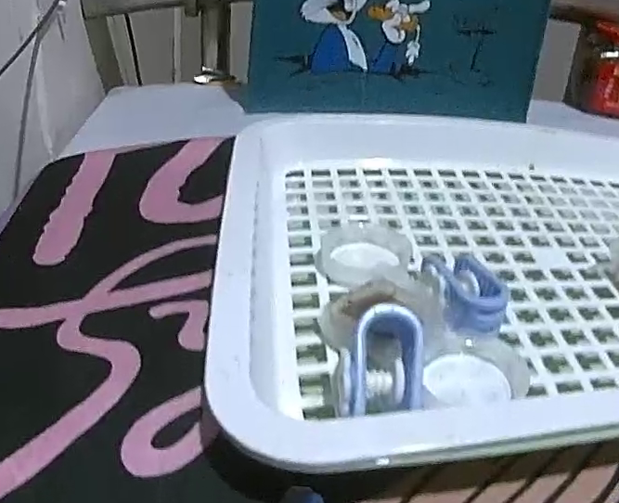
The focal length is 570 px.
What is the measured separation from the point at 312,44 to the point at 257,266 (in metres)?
0.297

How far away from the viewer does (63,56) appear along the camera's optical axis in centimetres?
46.9

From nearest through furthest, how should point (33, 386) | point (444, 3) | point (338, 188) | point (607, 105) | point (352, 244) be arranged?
point (33, 386), point (352, 244), point (338, 188), point (444, 3), point (607, 105)

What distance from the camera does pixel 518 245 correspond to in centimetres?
28.5

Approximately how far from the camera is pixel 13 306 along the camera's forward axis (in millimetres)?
258

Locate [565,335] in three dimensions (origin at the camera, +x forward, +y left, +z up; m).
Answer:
(0.222, -0.108, -0.034)

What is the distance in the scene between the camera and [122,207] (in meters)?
0.338

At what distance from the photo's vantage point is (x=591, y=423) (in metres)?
0.149

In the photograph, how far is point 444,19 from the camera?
1.540 ft

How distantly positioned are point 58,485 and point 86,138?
337 mm

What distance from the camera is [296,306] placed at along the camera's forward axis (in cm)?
24.4

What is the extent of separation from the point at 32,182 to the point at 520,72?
0.418 m

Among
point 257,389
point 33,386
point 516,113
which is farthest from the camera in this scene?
point 516,113

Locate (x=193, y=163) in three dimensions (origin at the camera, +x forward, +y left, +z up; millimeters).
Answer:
(379, 80, 60)

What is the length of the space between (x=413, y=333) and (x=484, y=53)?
386mm

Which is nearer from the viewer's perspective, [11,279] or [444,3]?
[11,279]

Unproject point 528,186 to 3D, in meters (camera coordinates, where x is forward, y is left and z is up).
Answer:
(0.346, -0.138, 0.045)

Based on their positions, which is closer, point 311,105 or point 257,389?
point 257,389

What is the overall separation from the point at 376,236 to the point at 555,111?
38.8 cm

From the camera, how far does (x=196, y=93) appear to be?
0.530 m

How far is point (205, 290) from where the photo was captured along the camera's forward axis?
0.875 ft

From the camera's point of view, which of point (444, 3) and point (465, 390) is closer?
point (465, 390)

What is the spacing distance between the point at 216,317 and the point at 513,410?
103mm
